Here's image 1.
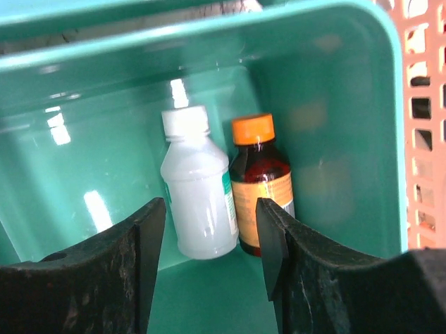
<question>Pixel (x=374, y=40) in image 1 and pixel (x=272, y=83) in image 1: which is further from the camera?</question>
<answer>pixel (x=272, y=83) in image 1</answer>
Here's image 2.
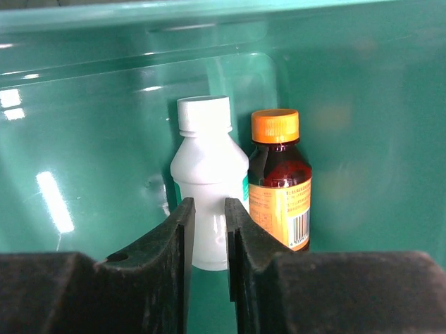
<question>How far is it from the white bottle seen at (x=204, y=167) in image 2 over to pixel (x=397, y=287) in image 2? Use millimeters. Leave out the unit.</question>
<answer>115</answer>
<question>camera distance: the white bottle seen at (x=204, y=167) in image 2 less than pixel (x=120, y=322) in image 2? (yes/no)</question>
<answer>No.</answer>
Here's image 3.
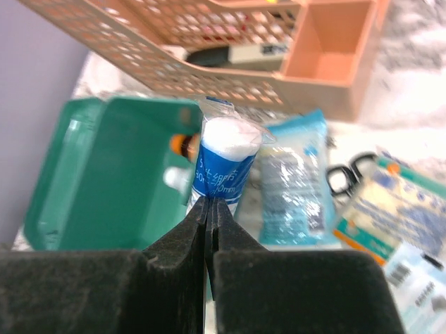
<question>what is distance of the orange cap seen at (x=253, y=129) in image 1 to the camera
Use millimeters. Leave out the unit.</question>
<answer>178</answer>
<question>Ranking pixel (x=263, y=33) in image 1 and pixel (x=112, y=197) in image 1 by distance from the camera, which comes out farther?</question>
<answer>pixel (x=112, y=197) in image 1</answer>
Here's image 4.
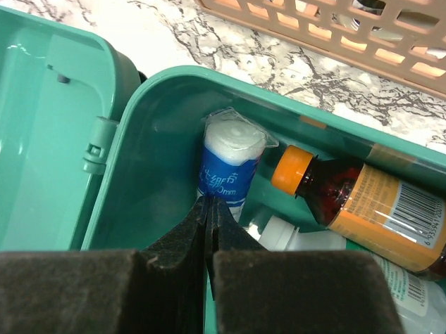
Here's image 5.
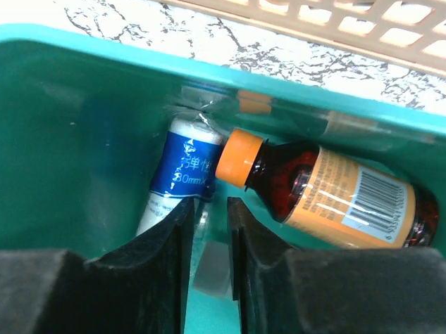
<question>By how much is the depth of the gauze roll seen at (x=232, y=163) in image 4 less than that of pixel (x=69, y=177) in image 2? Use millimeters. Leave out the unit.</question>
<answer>26</answer>
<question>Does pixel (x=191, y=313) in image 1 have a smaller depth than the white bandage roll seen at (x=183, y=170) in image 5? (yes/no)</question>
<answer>No.</answer>
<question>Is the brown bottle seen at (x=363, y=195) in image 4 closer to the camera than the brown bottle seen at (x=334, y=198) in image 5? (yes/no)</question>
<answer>No.</answer>
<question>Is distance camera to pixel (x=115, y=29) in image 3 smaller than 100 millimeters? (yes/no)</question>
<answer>No.</answer>
